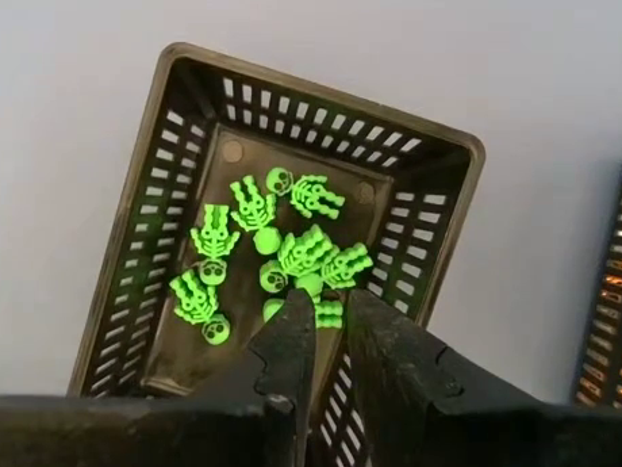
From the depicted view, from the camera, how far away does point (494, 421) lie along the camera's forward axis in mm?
43

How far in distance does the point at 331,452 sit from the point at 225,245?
96 millimetres

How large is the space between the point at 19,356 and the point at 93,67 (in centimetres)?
13.7

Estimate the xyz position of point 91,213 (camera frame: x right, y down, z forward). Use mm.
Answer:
(-99, -9, 190)

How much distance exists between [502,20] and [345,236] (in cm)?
11.7

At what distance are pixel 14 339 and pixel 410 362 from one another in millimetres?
198

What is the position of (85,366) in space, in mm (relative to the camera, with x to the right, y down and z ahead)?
(-77, 45, 143)

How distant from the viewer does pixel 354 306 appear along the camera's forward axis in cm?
9.3

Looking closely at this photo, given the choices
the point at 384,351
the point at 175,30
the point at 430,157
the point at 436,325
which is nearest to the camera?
the point at 384,351

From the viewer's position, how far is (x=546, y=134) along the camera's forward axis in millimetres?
206

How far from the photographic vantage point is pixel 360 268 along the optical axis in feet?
0.62

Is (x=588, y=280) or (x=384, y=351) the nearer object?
(x=384, y=351)

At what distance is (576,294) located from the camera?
0.21 metres

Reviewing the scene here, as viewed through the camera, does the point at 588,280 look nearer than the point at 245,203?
No

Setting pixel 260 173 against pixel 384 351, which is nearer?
pixel 384 351

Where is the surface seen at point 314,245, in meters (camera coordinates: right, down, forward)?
(0.001, 0.005, 0.186)

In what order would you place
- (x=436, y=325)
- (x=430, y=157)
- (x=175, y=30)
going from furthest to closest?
(x=436, y=325), (x=175, y=30), (x=430, y=157)

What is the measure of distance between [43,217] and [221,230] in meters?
0.08

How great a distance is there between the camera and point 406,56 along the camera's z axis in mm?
197

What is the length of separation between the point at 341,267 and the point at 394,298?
0.089ft

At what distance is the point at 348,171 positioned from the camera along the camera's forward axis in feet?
0.64

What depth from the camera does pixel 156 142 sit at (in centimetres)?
14.2

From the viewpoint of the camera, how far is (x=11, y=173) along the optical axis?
18.5 cm
